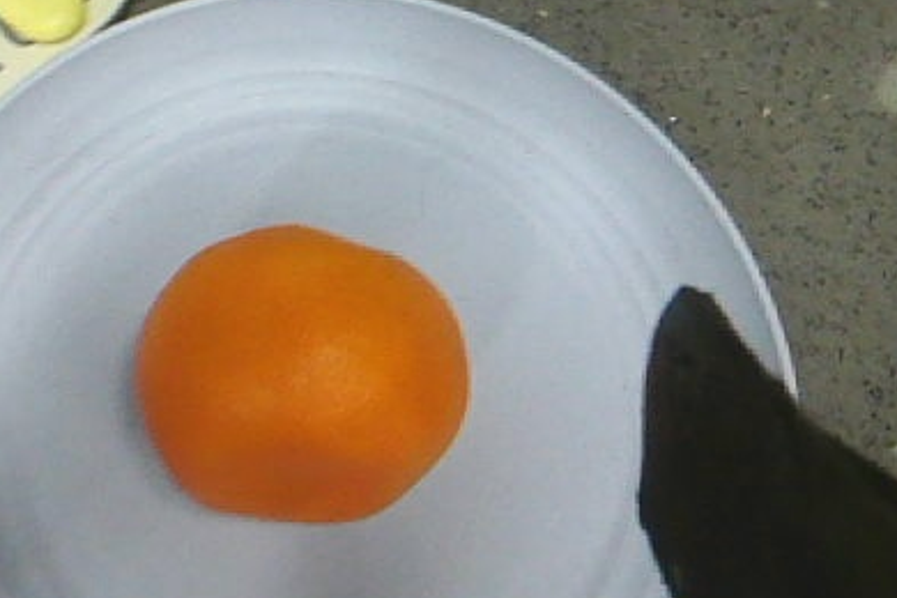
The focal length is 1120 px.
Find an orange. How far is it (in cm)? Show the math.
Location: (304, 378)
Edges: (136, 373), (468, 373)
Size in pixels = 468 - 136 = 332 px
True size: about 7.1 cm
Distance = focal length * true size / size in pixels = 1120 * 7.1 / 332 = 24.0 cm
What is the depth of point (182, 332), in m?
0.231
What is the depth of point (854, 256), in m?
0.317
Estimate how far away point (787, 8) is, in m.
0.352
